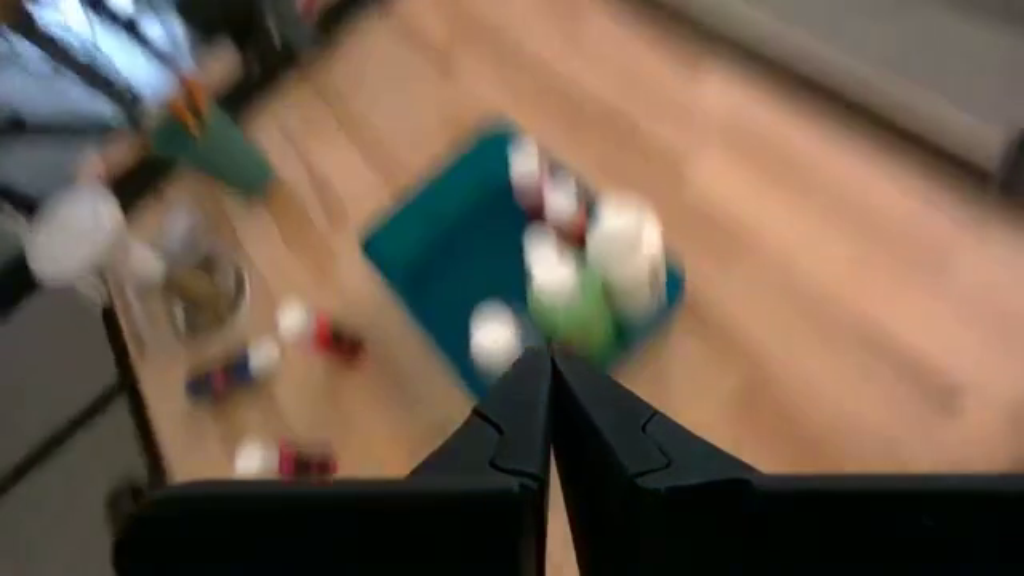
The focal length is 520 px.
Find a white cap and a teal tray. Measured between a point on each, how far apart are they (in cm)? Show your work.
White cap: at (258, 456), depth: about 40.8 cm
Teal tray: at (442, 248), depth: about 54.7 cm
Gap across the image: about 21.5 cm
Depth gap = 54.7 - 40.8 = 13.9 cm
Total distance = sqrt(gap across the image^2 + depth gap^2) = sqrt(21.5^2 + 13.9^2) = 25.6 cm
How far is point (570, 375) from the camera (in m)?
0.090
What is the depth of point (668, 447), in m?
0.065
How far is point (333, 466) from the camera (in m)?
0.488
